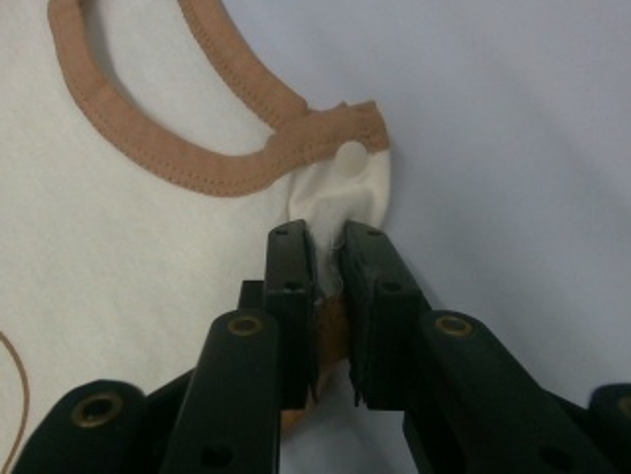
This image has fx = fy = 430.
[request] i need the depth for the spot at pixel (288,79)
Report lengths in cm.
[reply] 12.7 cm
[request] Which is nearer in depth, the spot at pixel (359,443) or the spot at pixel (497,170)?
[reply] the spot at pixel (359,443)
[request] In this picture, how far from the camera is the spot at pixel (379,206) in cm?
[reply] 10.0 cm
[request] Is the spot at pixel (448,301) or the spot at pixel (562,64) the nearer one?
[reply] the spot at pixel (448,301)
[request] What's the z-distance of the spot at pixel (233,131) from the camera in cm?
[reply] 12.1 cm
